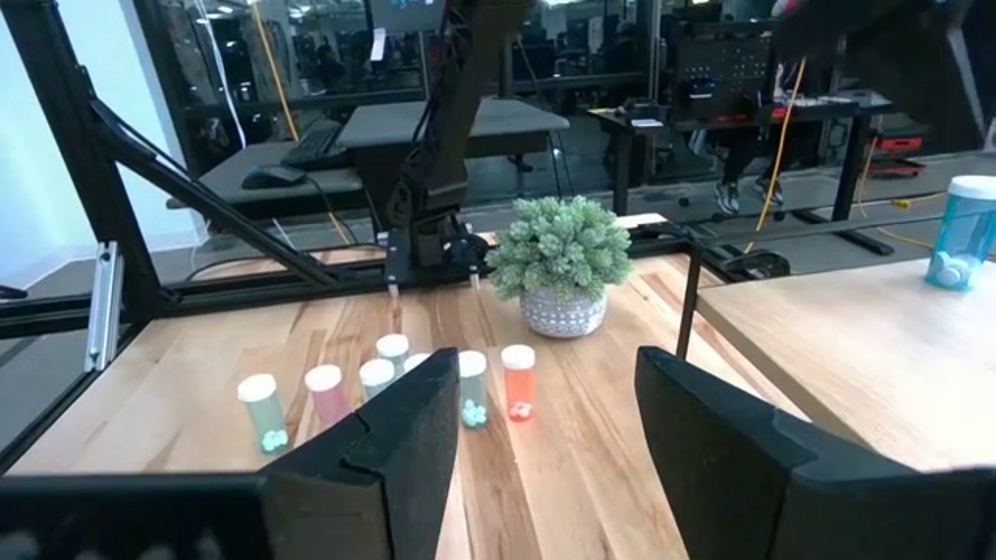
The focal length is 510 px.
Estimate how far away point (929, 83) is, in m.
0.27
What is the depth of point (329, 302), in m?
0.65
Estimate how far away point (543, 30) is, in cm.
346.8
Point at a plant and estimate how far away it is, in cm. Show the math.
Location: (557, 254)
Endpoints: (497, 247), (624, 249)
Size in pixels = sqrt((624 - 497)^2 + (249 - 247)^2) = 127 px
Physical size ≈ 12.8 cm
Depth = focal length * physical size / size in pixels = 510 * 12.8 / 127 = 51.4 cm
